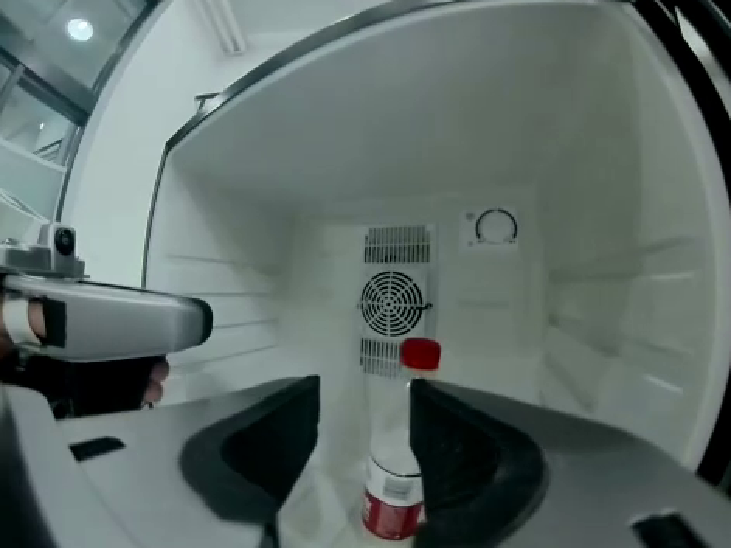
breadth of the round fan grille - 3.2 inches.
